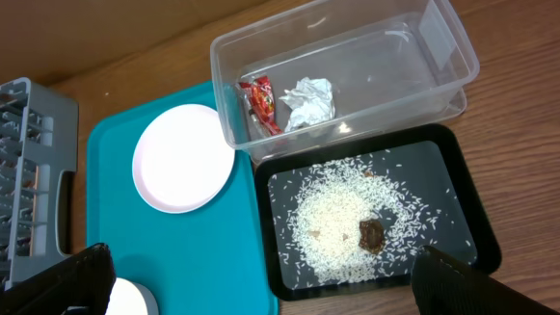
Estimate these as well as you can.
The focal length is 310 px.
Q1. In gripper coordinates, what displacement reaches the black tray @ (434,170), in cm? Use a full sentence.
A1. In the end effector's own frame, reaching the black tray @ (434,170) takes a move of 23.0 cm right, 13.2 cm down and 29.8 cm forward.

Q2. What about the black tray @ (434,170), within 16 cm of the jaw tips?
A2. No

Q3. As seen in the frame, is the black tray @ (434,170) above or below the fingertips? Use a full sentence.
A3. The black tray @ (434,170) appears above the fingertips in the frame.

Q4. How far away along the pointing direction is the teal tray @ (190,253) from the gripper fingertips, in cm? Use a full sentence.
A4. Ignoring sideways offset, the teal tray @ (190,253) is ahead of the fingertips along the tool axis by 29.5 cm.

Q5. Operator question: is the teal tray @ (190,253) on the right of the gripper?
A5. No

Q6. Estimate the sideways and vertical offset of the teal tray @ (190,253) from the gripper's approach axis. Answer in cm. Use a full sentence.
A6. In the gripper frame, pointing the fingers straight at the teal tray @ (190,253) calls for a shift of 11.1 cm left and 27.7 cm down.

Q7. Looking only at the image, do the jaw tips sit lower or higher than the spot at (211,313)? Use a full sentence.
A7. The jaw tips are higher in the image.

